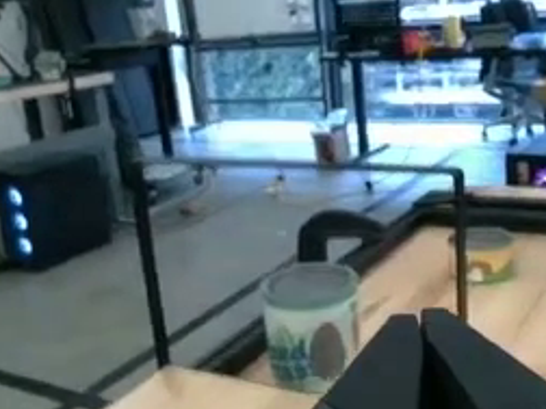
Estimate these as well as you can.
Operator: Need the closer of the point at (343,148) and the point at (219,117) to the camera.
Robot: The point at (343,148).
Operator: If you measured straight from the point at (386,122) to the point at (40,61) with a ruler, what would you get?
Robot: Approximately 7.1 ft.
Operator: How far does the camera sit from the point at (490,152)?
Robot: Approximately 12.6 ft.
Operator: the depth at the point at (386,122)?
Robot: Approximately 15.4 ft.
